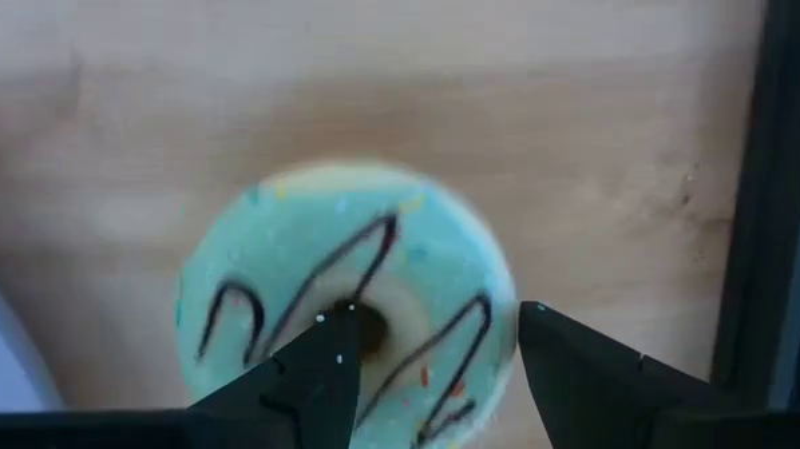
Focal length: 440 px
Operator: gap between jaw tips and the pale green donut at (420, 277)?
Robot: about 18mm
